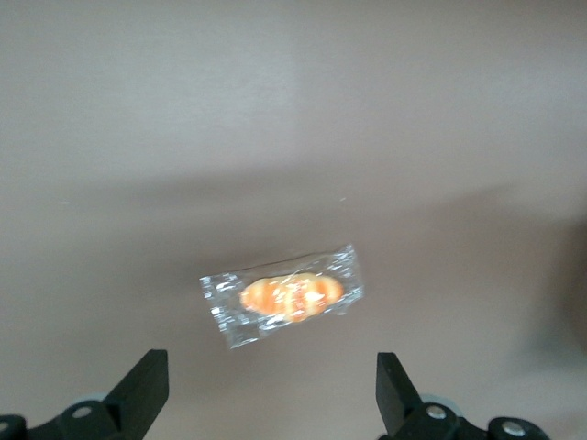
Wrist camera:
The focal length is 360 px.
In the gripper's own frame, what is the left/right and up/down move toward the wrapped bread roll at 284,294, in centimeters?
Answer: left: 0.1 cm, down: 9.0 cm
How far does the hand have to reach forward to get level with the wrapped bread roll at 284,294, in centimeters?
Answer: 29.5 cm
